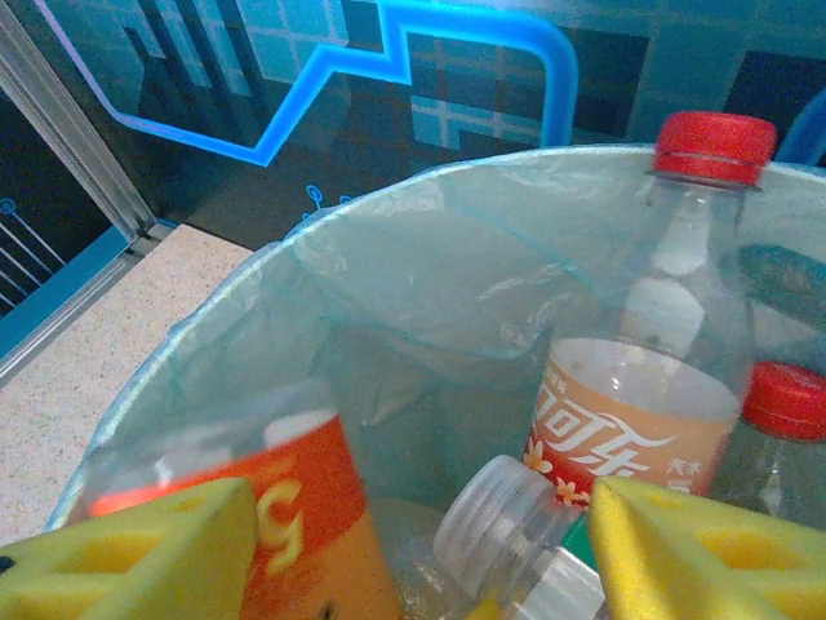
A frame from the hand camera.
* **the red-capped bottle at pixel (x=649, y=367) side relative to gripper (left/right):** Right.
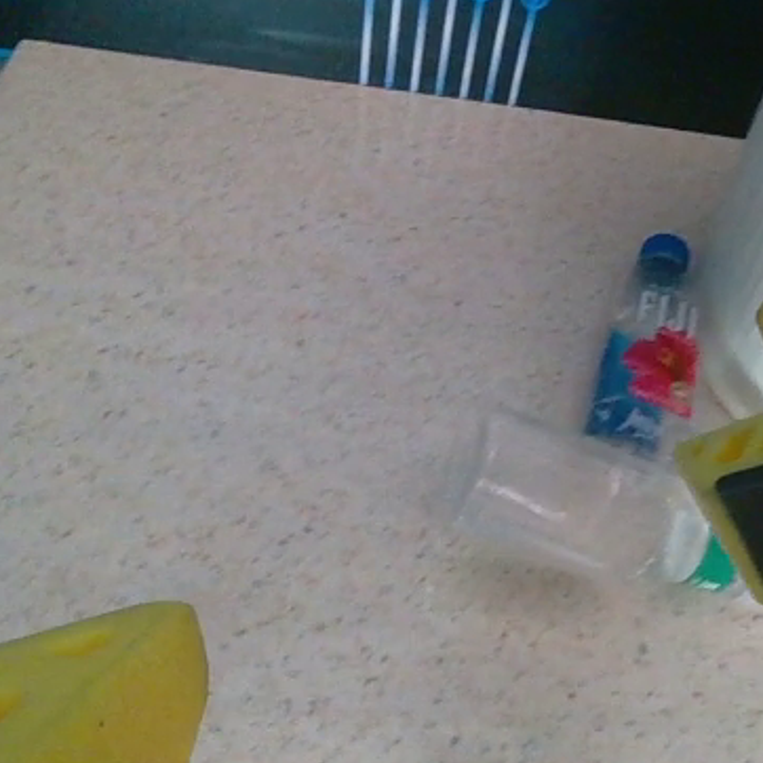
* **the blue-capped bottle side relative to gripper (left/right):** Right.
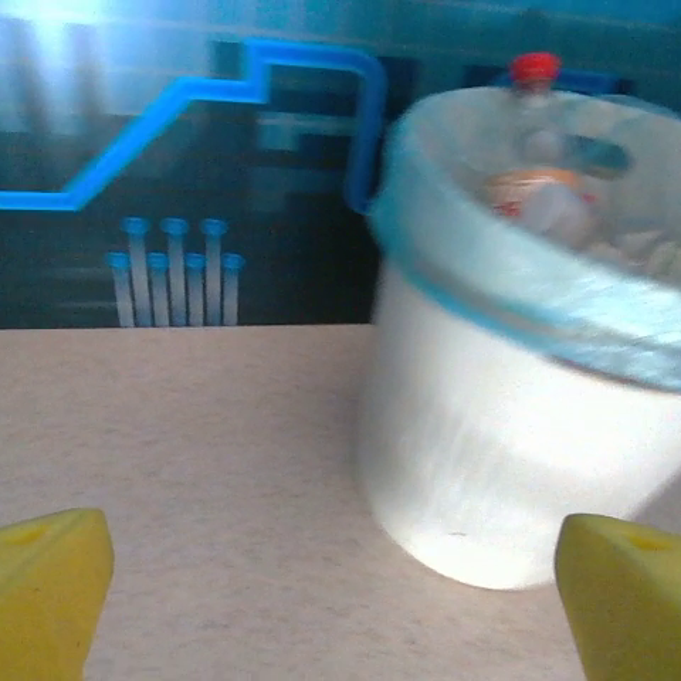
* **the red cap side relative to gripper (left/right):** Right.
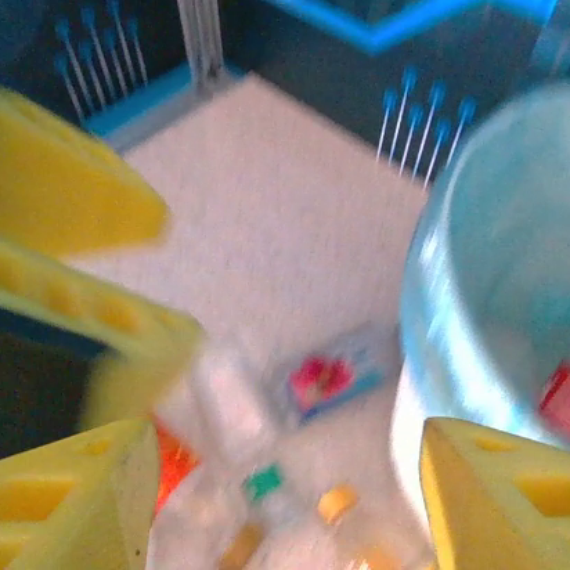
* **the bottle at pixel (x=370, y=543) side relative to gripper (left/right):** Right.
